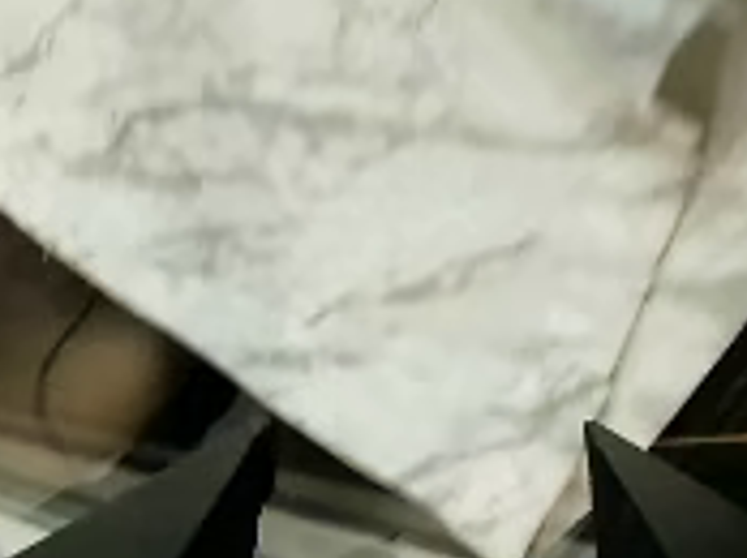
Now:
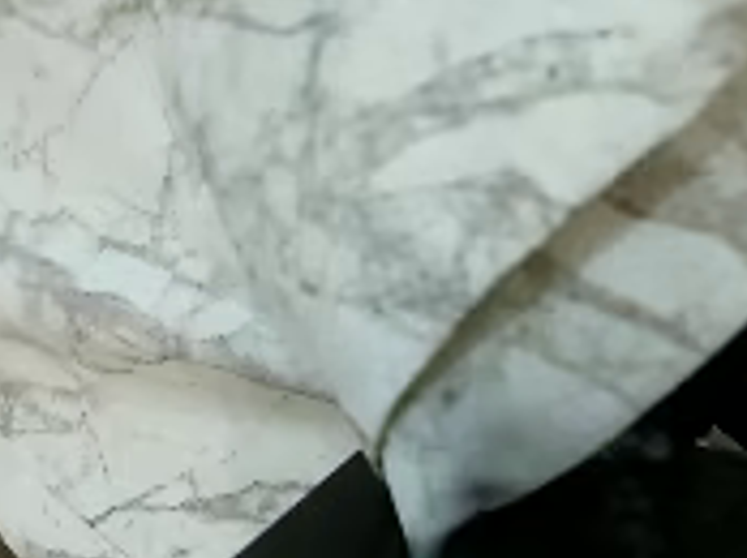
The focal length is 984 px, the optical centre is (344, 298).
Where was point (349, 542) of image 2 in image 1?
on the gripper
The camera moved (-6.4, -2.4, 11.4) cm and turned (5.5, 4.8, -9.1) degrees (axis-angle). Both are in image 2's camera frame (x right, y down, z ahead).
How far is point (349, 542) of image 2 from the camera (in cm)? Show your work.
Match in image 1: it moves with the camera, so can't triangulate
Depth ≈ 11.6 cm
